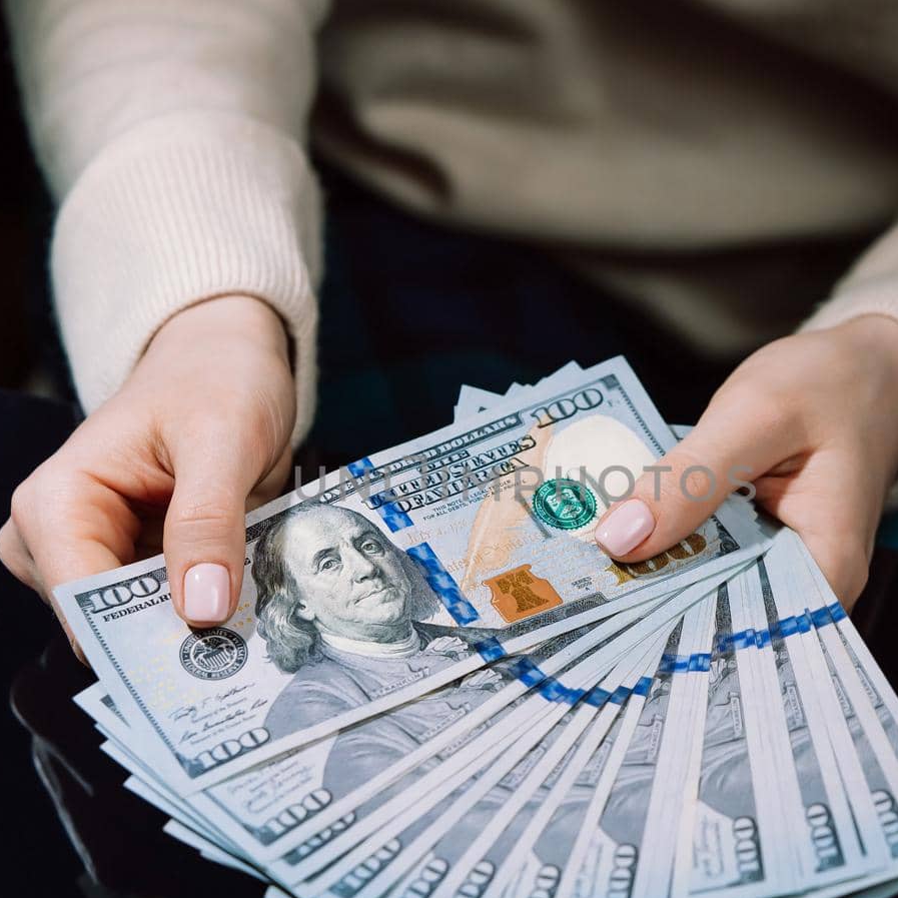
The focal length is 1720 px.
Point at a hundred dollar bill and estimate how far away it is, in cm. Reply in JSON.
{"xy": [394, 582], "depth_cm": 43.4}
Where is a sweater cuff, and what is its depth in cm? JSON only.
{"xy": [186, 243], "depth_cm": 47.3}
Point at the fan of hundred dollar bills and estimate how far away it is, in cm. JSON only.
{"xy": [527, 705], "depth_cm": 40.4}
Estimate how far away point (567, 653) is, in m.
0.416
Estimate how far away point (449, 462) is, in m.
0.457
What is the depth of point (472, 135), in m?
0.588
